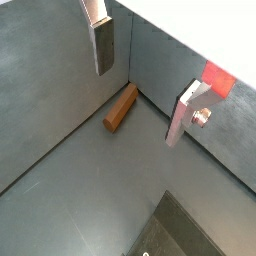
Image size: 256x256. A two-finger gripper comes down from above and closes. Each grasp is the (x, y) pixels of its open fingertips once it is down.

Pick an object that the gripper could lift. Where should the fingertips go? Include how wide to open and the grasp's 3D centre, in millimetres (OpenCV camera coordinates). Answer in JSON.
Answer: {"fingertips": [[112, 104], [131, 122]], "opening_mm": 60, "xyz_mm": [-8, -28, 361]}

